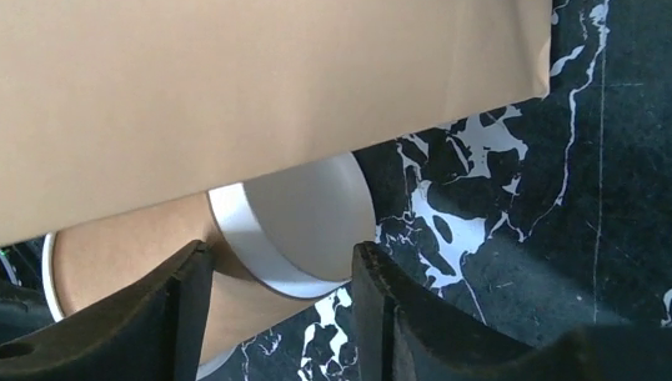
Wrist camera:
Point (340, 71) and point (475, 236) differ in depth, and the closer of them is point (340, 71).
The range from the camera to point (63, 63) is 85 millimeters.
Point (70, 36) appears at a camera distance of 84 millimeters.
Point (568, 165) lies at roughly 148 millimeters from the camera.
The camera sees point (249, 155) at a depth of 105 millimeters.
The actual distance between point (396, 121) and point (475, 236) is close to 66 millimeters.
The direct distance between point (63, 63) and point (70, 36) works out to 4 millimeters.
